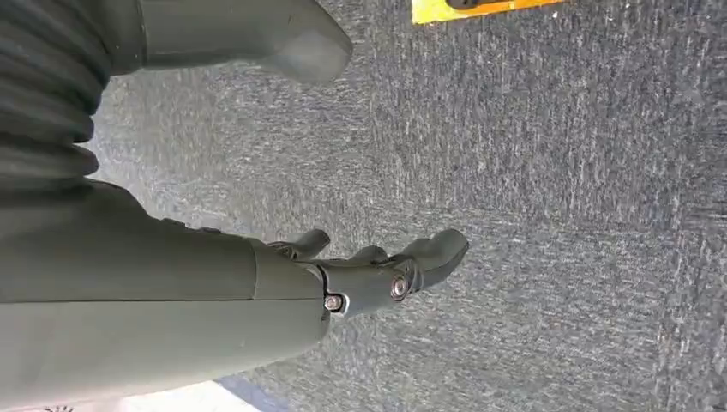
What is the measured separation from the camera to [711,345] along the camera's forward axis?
459mm

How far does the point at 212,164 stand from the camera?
3.139ft

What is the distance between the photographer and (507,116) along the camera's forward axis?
0.52 m

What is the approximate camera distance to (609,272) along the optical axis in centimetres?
49.9

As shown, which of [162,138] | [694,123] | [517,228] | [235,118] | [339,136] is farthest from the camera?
[162,138]

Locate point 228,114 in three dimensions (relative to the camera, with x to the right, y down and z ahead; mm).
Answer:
(-317, -220, 866)

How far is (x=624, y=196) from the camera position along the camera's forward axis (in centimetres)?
46.7

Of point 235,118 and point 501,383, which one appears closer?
point 501,383

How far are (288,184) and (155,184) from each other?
2.002ft

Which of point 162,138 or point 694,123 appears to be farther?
point 162,138

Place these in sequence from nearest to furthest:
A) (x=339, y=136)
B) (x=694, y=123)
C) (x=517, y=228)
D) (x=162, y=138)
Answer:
(x=694, y=123) → (x=517, y=228) → (x=339, y=136) → (x=162, y=138)

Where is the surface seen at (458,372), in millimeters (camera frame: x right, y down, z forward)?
(173, 300, 677)

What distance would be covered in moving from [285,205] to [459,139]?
0.43m

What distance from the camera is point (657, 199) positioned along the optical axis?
449mm

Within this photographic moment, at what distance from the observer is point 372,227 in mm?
706

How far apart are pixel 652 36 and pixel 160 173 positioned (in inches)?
46.88

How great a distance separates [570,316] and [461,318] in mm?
172

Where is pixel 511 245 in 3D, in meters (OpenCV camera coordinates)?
(0.225, 0.057, 0.565)

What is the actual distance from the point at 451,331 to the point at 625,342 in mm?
260

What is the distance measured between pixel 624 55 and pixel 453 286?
40.7 centimetres

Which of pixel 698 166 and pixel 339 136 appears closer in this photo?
pixel 698 166

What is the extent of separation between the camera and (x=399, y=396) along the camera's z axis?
0.77 m

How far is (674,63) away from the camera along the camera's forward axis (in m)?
0.41
